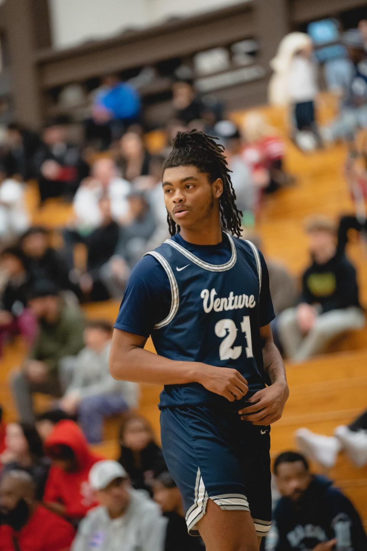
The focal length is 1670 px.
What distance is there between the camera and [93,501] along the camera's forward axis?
425 inches

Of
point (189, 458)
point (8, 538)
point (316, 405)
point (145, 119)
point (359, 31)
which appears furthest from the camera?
point (145, 119)

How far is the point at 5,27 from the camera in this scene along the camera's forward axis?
99.1 ft

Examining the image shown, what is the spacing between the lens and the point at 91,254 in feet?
59.7

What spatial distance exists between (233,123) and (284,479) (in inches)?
462

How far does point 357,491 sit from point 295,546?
54.2 inches

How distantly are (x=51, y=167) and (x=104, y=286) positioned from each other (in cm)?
634

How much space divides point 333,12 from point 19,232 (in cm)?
731

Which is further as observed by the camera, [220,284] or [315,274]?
[315,274]

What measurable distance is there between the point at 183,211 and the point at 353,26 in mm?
21250

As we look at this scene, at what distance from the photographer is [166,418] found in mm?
5185

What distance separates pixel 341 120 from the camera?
19.1 meters

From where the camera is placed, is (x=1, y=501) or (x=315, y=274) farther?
(x=315, y=274)

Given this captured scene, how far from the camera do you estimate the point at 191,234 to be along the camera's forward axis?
17.7ft

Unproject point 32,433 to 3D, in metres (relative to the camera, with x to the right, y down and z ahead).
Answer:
(-1.08, 1.13, 11.93)

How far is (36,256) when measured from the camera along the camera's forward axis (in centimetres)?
1726

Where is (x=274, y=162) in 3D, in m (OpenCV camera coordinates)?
(1.06, -1.32, 19.50)

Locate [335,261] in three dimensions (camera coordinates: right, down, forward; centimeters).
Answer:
(121, -11, 1330)

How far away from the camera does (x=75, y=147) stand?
24111mm

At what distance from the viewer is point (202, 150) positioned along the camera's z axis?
541 centimetres

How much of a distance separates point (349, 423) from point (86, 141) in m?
15.9

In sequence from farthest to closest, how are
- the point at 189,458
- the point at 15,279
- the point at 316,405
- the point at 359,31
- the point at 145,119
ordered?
the point at 145,119 > the point at 359,31 > the point at 15,279 > the point at 316,405 > the point at 189,458

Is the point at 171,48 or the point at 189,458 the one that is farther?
the point at 171,48
